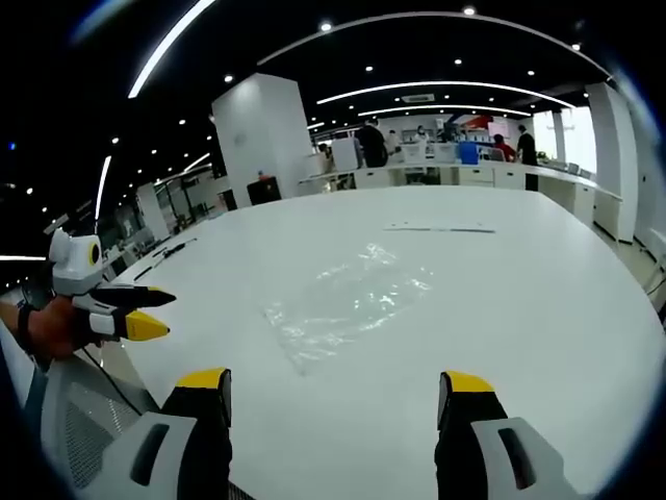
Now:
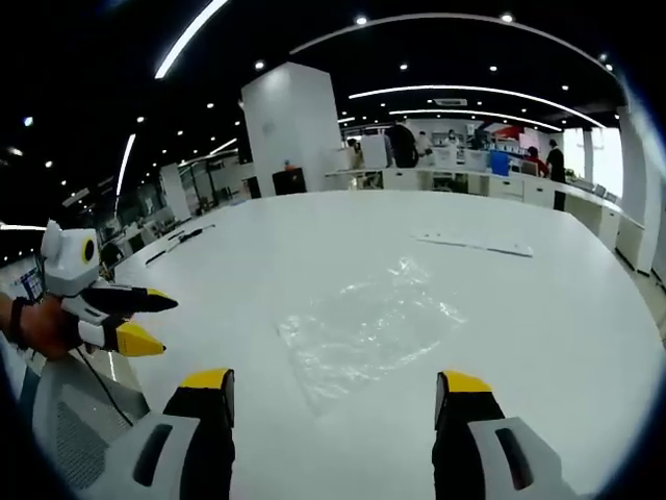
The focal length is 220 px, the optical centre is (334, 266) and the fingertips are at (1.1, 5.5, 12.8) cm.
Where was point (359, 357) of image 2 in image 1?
[338, 326]
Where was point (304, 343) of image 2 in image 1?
[288, 321]
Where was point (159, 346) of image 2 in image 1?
[164, 328]
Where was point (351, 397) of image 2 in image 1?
[333, 357]
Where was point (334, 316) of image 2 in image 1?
[313, 298]
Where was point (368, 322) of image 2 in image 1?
[344, 298]
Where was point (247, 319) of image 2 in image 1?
[236, 310]
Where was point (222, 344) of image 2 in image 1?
[216, 333]
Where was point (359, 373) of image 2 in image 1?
[339, 338]
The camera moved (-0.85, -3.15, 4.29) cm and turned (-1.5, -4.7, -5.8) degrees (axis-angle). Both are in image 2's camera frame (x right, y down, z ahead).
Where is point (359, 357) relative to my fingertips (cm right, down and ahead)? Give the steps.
Same point in image 1: (338, 326)
Lens distortion: too large to triangulate
Depth ≈ 23.5 cm
Right of the camera ≈ 2.9 cm
Down from the camera ≈ 10.5 cm
Offset = (right, down, depth) - fingertips = (2.9, 10.5, 23.5) - (1.1, 5.5, 12.8) = (1.8, 5.0, 10.7) cm
Between the fingers? no
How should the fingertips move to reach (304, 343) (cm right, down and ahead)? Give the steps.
Same point in image 1: (288, 321)
Lens distortion: small
Without the rotation = (288, 321) rotated by (1.5, 4.7, 5.8) degrees = (302, 310)
Shift in y = 310 - 343 = -33 px
Pixels from centre = 310 - 266 = 44 px
Depth = (focal length · move down - pixels from centre · move ahead) / shift = (220 · (-3.15) - 44 · 4.29) / (-33) = (-693 - 188.76) / (-33) = -881.76 / (-33) = 26.7 cm
Right of the camera ≈ -3.8 cm
Down from the camera ≈ 9.8 cm
Offset = (right, down, depth) - fingertips = (-3.8, 9.8, 26.7) - (1.1, 5.5, 12.8) = (-4.9, 4.3, 13.9) cm
Between the fingers? no
